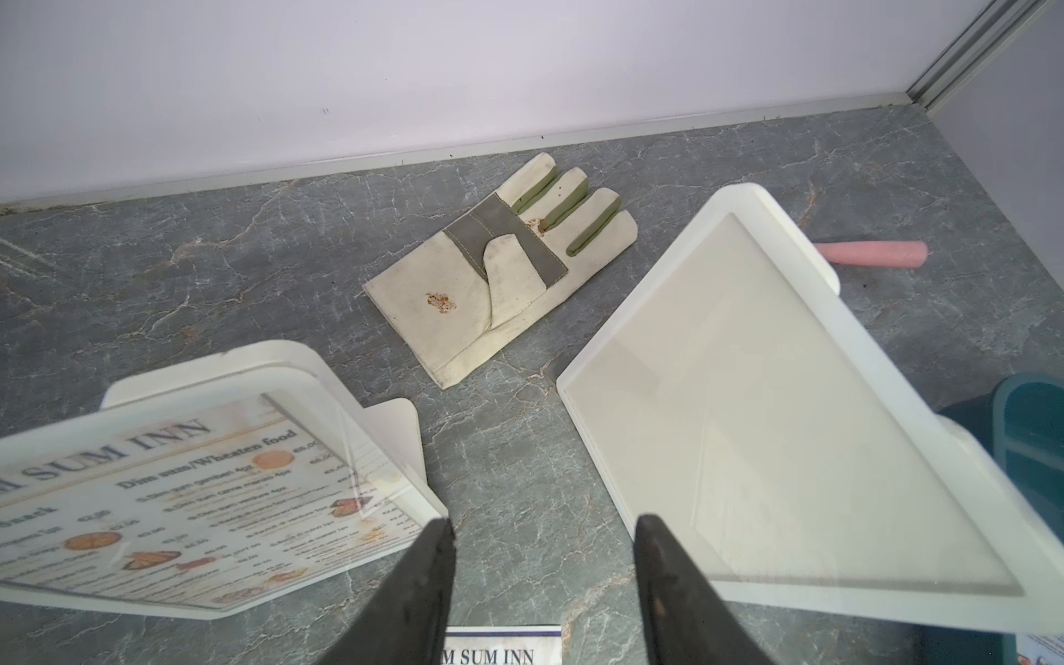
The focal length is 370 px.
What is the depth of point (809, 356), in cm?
14.2
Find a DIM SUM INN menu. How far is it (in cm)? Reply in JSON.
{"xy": [172, 495], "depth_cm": 14.7}
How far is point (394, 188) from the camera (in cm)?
41.1
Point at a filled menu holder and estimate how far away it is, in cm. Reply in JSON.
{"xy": [322, 374], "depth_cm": 13.1}
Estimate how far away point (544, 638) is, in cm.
26.8
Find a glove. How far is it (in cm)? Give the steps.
Pixel: (507, 269)
Endpoints: (404, 339), (597, 189)
Apparent size = √((597 − 404)² + (339 − 189)²) = 244 px
Real size ≈ 25.0 cm
Depth = focal length × real size / apparent size = 370 × 25.0 / 244 = 37.9 cm
